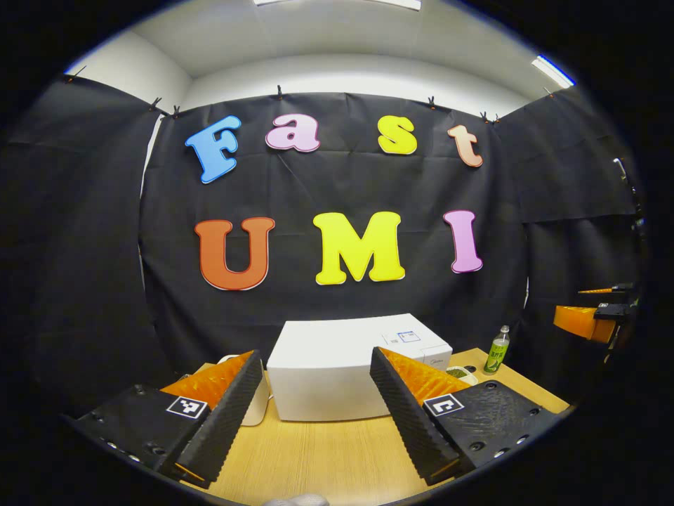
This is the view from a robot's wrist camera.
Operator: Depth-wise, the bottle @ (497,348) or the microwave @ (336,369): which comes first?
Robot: microwave
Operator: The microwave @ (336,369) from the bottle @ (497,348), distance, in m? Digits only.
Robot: 0.514
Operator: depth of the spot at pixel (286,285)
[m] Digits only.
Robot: 0.774
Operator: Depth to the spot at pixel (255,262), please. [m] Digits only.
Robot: 0.759
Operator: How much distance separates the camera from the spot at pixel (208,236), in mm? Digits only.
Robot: 730
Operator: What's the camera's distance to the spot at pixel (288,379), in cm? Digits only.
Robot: 37.0
